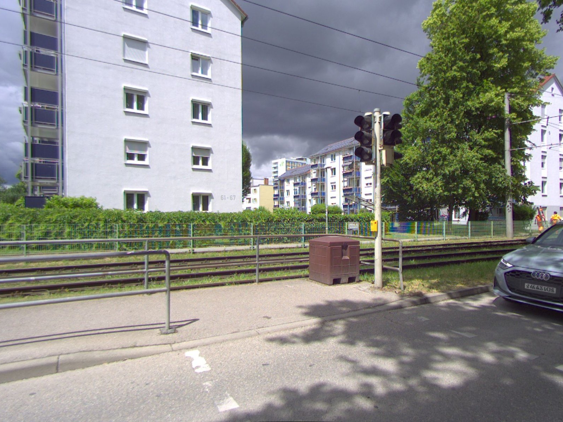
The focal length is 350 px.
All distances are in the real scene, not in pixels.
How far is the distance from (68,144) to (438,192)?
22446mm

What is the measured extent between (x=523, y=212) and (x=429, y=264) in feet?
90.3

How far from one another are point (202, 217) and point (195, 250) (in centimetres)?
252

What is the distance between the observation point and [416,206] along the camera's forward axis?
87.2ft

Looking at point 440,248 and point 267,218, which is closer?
point 440,248

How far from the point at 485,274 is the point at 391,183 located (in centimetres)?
1939

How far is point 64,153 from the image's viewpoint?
18.1 meters

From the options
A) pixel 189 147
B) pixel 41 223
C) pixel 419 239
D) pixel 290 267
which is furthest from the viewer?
pixel 189 147

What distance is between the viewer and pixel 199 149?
860 inches

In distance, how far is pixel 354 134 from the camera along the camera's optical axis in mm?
6206

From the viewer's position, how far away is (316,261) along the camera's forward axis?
22.1 feet

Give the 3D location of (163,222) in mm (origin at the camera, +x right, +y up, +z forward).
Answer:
(-4858, -438, 14548)

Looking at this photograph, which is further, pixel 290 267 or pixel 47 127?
pixel 47 127

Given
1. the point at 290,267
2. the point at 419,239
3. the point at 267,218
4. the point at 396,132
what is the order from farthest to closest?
the point at 419,239
the point at 267,218
the point at 290,267
the point at 396,132

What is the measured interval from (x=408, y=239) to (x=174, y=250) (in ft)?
39.9

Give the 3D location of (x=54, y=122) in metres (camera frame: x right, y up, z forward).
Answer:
(-11.98, 4.50, 18.88)

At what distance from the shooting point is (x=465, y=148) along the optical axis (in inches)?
937

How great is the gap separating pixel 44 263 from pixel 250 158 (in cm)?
3231

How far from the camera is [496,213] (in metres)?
37.2

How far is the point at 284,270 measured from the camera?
31.1 ft

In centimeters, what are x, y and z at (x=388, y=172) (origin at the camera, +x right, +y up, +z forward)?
(793, 276, 2527)

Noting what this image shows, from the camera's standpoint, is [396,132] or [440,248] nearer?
[396,132]

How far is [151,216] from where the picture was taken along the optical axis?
1430 centimetres
